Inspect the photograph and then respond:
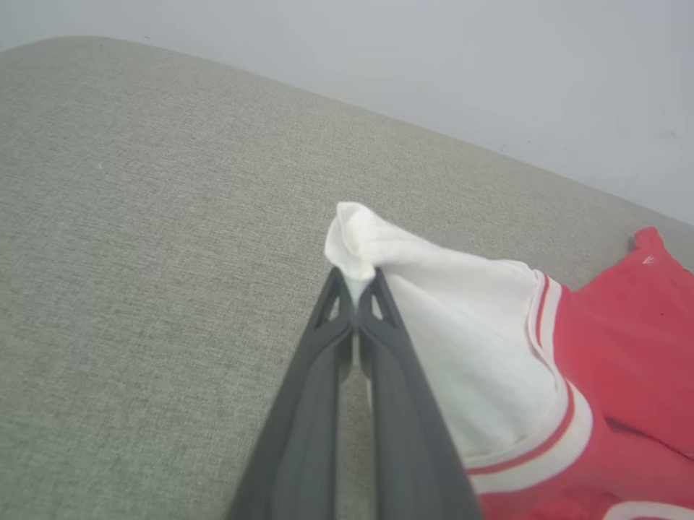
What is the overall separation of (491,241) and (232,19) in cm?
54.5

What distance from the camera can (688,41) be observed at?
47.6cm

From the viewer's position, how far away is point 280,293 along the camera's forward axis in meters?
0.20

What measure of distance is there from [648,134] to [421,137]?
19.83 inches

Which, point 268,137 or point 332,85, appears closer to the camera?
point 268,137

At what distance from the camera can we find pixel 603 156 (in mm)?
625

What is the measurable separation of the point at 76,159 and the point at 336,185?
6.90 inches

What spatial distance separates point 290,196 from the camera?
25.6 cm

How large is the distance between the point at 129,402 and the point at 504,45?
0.64 m

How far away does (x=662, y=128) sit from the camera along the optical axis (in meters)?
0.57

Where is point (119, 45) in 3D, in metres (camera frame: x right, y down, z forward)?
(-0.245, -0.231, 0.373)

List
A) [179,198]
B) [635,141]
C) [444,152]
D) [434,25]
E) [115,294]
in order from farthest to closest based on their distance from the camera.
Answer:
1. [635,141]
2. [434,25]
3. [444,152]
4. [179,198]
5. [115,294]

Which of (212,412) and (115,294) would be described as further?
(115,294)

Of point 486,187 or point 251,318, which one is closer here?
point 251,318

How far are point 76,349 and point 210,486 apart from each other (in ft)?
0.28

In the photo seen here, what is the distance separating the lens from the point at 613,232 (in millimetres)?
351

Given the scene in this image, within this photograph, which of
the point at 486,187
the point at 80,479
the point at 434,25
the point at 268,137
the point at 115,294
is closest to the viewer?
the point at 80,479

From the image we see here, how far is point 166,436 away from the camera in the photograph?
0.15 meters

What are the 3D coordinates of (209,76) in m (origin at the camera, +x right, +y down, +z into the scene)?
(-0.145, -0.193, 0.368)

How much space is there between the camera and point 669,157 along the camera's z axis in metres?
0.61

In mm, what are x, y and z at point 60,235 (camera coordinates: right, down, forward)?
(-155, -13, 193)

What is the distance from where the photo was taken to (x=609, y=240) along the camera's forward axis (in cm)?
33.7

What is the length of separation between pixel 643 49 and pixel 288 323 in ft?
2.26
